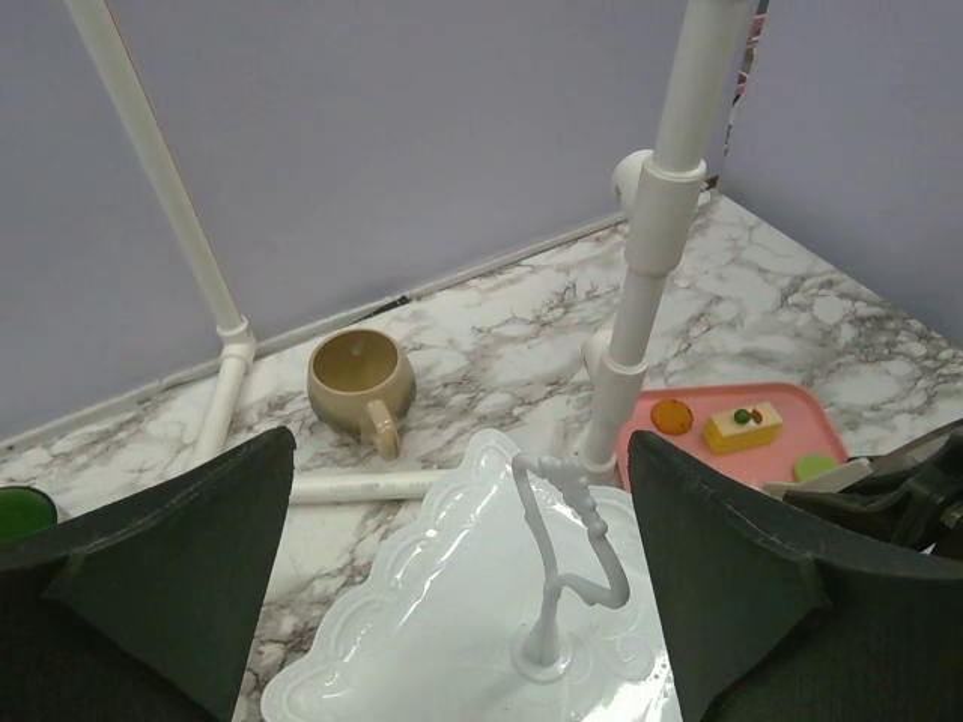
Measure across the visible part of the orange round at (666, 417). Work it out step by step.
Physical size ≈ 4.2 cm
Edge pixels: (650, 417), (692, 417)
Size in pixels = 692 − 650 = 42 px
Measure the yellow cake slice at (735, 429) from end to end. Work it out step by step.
Physical size ≈ 7.3 cm
Edge pixels: (704, 436), (782, 419)
Size in pixels = √((782 − 704)² + (436 − 419)²) = 80 px
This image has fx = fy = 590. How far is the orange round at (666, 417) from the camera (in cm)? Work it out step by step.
Distance = focal length × physical size ÷ size in pixels = 590 × 4.2 ÷ 42 = 59.0 cm
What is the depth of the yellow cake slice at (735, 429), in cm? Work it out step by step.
Distance = focal length × physical size ÷ size in pixels = 590 × 7.3 ÷ 80 = 53.8 cm
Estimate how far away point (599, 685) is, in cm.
21.0
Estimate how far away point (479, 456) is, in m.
0.27
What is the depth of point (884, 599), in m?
0.05
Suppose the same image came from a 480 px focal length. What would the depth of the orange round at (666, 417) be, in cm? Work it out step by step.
Distance = focal length × physical size ÷ size in pixels = 480 × 4.2 ÷ 42 = 48.0 cm
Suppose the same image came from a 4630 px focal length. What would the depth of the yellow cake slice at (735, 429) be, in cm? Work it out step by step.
Distance = focal length × physical size ÷ size in pixels = 4630 × 7.3 ÷ 80 = 422.5 cm
